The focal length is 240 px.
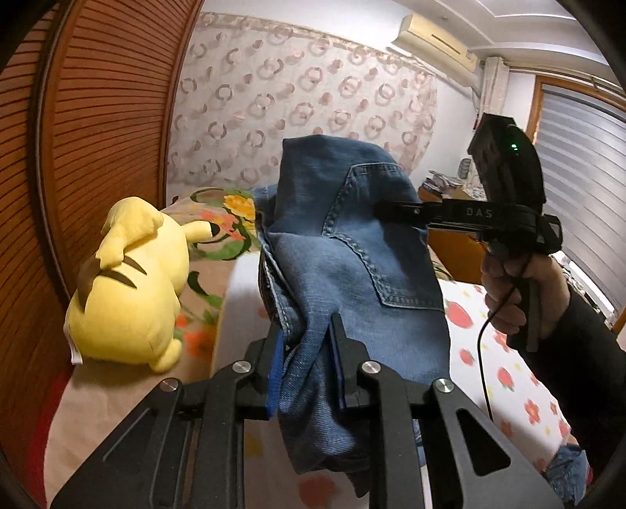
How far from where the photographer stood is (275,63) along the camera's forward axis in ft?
4.383

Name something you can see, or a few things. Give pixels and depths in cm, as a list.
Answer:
- yellow plush toy (133, 285): 32.5 cm

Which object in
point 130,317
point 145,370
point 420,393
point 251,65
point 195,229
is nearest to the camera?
point 420,393

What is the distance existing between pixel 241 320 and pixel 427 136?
89.63 inches

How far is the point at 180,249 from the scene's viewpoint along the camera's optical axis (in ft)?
1.645

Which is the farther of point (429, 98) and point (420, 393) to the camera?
point (429, 98)

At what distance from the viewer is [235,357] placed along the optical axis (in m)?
0.221

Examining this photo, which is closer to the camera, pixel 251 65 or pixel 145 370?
pixel 145 370

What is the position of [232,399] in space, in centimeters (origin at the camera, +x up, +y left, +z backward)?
(-4.1, 2.2, -6.2)

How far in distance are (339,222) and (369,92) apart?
6.494ft

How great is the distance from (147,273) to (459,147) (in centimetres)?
264.6

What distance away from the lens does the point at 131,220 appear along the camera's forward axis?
1.219 ft

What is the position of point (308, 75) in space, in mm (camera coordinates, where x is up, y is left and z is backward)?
(1425, -11, -1428)

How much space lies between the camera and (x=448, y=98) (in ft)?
5.164

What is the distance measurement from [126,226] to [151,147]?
564 millimetres

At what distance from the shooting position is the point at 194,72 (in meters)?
1.249

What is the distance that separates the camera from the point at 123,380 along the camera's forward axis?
321mm

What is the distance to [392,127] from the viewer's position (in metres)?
1.729
